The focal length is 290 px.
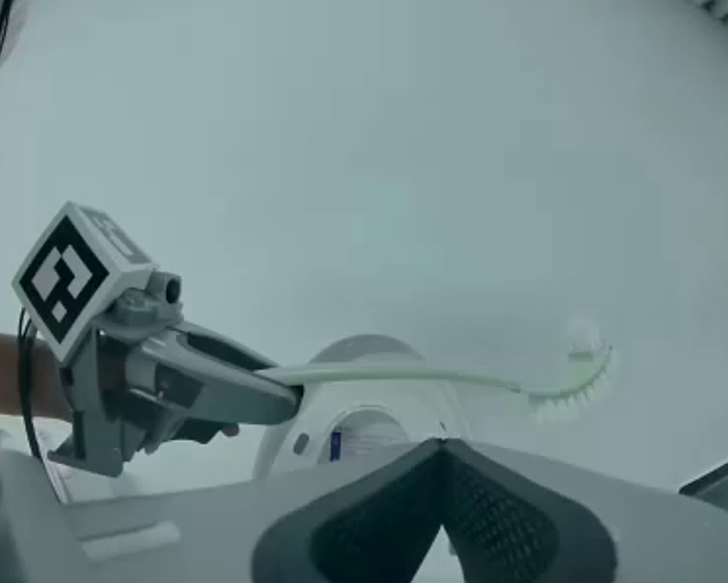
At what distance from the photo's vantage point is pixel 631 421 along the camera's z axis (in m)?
0.548

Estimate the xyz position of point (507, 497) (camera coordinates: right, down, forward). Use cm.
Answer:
(3.4, 5.4, 6.0)

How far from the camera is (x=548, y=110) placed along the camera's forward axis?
1.754 ft

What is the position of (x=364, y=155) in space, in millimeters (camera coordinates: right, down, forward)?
(-6, -266, 564)

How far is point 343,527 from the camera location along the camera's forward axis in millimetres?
62

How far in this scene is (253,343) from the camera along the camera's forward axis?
0.587 metres

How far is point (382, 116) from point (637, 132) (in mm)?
676

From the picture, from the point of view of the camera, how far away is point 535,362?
0.553 meters

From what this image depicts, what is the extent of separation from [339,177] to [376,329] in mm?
303

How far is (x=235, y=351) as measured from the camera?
0.744ft

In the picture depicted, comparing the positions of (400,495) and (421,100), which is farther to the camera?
(421,100)

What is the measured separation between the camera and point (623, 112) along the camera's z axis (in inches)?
20.45

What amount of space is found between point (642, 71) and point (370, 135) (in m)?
0.853

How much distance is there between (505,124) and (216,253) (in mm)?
656

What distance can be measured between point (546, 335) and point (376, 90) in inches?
25.05

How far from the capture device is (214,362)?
170 mm

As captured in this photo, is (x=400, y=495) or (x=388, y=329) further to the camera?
(x=388, y=329)

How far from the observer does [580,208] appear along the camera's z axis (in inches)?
21.16

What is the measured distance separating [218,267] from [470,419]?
1.973ft

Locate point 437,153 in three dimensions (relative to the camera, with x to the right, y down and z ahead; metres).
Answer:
(0.137, -0.280, 0.554)

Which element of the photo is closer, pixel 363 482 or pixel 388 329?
pixel 363 482
